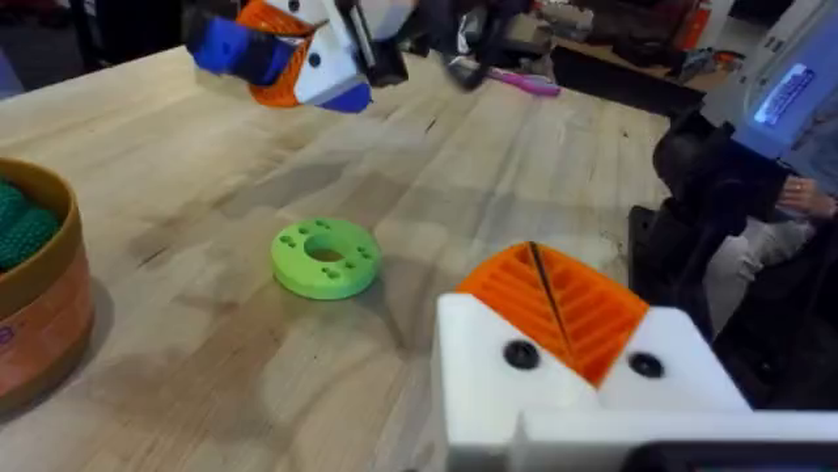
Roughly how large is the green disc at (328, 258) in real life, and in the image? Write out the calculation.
Physical span ≈ 8.8 cm
Edges: (271, 258), (380, 258)
Span in pixels = 380 - 271 = 109 px
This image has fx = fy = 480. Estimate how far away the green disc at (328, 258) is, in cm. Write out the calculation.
Depth = focal length · physical span / span in pixels = 480 · 8.8 / 109 = 38.8 cm
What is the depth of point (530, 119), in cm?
76.0
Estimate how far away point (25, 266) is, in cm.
22.9
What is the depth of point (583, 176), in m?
0.633
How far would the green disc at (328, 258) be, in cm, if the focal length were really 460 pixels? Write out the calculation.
Depth = focal length · physical span / span in pixels = 460 · 8.8 / 109 = 37.1 cm
